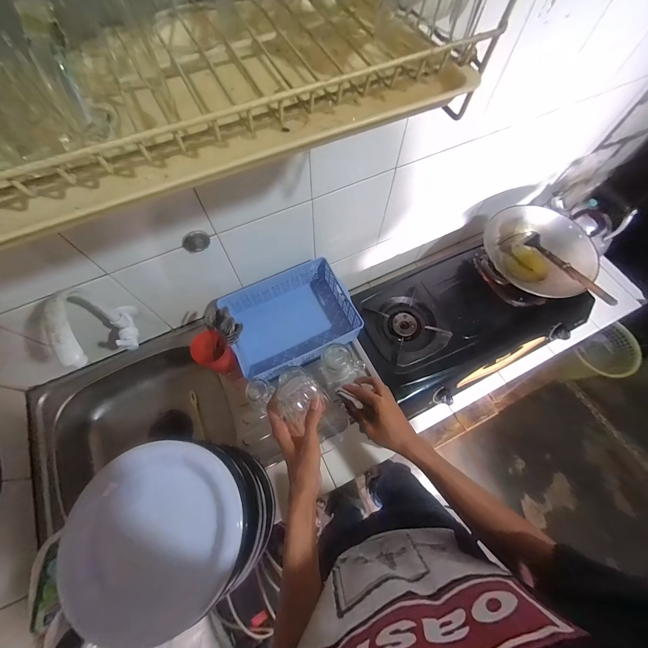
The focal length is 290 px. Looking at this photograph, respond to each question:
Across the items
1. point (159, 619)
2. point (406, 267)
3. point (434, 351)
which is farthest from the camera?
point (406, 267)

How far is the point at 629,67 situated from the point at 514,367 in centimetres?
77.7

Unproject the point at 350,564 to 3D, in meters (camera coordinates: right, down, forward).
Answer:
(0.034, 0.313, 0.381)

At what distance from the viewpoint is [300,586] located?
1.112 ft

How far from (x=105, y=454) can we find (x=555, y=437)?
1837 millimetres

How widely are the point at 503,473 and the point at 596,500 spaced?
0.426 metres

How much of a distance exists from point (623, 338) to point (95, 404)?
2025 millimetres

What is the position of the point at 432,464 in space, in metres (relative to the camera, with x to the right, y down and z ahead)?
(0.164, 0.211, 0.442)

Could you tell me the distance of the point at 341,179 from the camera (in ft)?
2.132

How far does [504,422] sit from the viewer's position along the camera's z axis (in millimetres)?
1428

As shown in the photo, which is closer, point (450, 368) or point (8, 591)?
point (8, 591)

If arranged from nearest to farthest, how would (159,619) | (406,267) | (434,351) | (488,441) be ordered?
(159,619) → (434,351) → (406,267) → (488,441)

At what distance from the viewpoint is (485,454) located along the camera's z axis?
1381 mm

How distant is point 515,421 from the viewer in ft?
4.718

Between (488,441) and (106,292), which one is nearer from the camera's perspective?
(106,292)

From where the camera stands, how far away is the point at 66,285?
493mm

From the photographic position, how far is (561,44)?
1.789ft

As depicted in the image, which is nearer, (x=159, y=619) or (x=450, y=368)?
(x=159, y=619)

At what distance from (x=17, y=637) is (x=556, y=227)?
147.4 cm

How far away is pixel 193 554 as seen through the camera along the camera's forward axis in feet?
1.255

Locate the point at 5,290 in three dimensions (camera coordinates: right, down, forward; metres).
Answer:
(-0.507, -0.054, 0.466)

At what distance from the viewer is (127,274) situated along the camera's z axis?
551 mm

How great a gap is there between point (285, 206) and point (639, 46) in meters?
0.847
